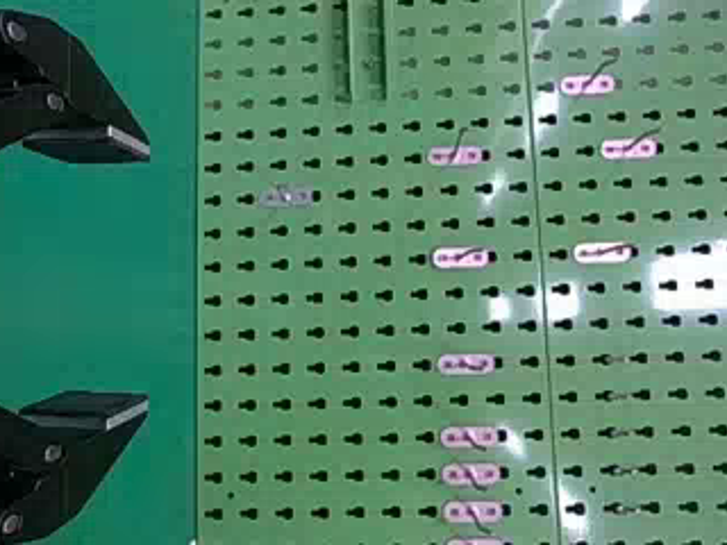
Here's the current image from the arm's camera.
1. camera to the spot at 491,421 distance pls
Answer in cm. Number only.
68.0
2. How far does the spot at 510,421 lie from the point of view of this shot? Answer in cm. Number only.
67.9
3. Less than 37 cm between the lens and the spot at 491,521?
No.
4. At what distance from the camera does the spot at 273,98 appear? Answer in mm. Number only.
752
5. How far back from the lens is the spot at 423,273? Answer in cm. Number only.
71.0
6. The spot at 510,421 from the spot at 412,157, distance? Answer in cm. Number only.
40.8
